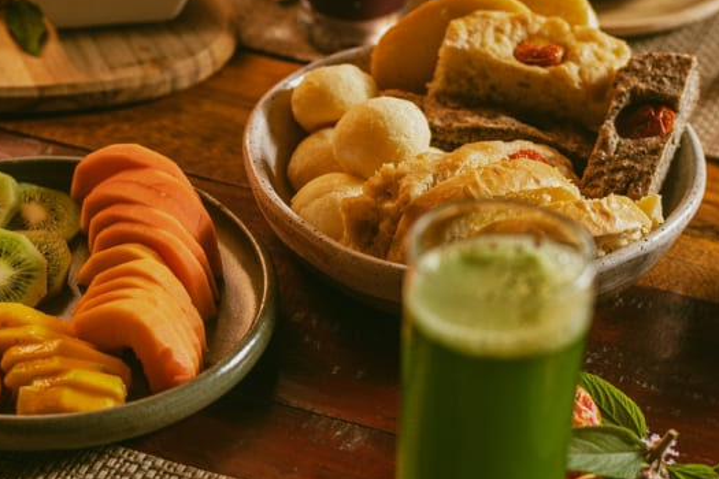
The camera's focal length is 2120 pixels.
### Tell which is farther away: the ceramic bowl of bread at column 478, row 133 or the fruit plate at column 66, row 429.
ceramic bowl of bread

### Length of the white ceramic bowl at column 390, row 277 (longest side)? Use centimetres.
18.6

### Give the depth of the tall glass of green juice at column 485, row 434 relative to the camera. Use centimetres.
70.1

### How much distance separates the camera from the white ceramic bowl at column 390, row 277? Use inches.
34.3

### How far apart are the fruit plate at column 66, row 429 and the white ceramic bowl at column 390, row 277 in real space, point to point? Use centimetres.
15.0

